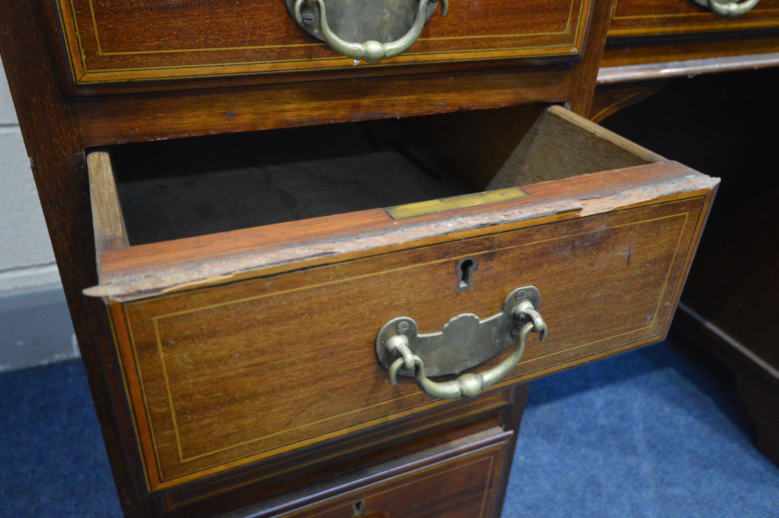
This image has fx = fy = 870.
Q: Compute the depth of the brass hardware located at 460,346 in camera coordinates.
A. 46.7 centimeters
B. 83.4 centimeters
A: A
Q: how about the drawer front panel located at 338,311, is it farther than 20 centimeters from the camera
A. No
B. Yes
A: B
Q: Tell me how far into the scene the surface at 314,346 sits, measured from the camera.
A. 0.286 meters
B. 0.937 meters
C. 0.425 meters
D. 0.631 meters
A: C
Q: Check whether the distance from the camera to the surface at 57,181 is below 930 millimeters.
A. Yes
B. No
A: A
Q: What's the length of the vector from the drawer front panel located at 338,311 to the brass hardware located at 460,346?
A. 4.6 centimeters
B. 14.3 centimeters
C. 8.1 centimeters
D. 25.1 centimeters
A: C
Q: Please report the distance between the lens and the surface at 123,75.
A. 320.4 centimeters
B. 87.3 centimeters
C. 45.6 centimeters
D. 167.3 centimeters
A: C
